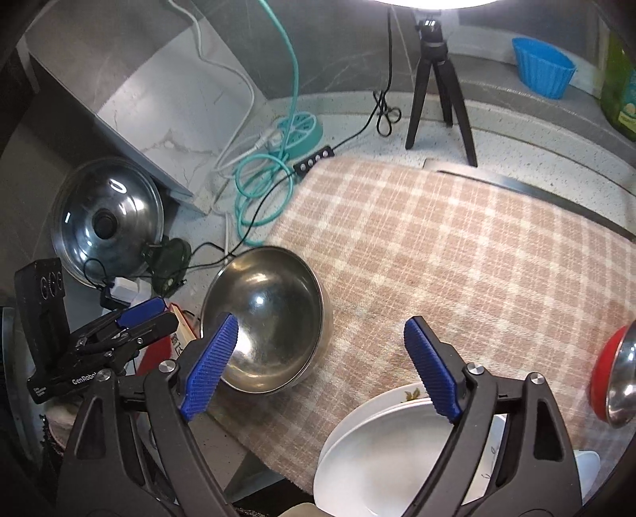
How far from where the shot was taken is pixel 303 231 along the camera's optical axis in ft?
1.03

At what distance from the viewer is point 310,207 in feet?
1.07

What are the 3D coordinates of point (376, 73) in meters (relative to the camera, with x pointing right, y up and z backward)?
(0.096, 0.300, -0.326)

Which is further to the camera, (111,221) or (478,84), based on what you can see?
(111,221)

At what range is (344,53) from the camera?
0.31 metres

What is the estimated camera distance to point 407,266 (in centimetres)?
24.4

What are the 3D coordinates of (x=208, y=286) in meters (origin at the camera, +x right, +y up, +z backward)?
(-0.192, -0.060, -0.392)

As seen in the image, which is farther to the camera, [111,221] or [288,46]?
[111,221]

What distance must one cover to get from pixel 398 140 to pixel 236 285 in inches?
12.85

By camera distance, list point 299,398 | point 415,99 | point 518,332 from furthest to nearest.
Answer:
point 415,99 > point 299,398 > point 518,332

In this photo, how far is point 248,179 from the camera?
0.45 meters

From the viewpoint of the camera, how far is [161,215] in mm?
491

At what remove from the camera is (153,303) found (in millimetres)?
220

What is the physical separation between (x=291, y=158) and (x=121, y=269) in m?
0.47

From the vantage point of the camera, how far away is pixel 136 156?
353 mm

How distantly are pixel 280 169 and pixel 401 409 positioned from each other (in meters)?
0.42

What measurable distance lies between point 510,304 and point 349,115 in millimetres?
426

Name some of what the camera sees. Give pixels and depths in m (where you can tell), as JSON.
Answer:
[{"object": "pink checked cloth", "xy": [456, 247], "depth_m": 0.229}, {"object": "black tripod", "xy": [441, 79]}, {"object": "large steel bowl", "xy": [266, 318], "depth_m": 0.229}, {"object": "steel pot lid", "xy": [107, 222]}]
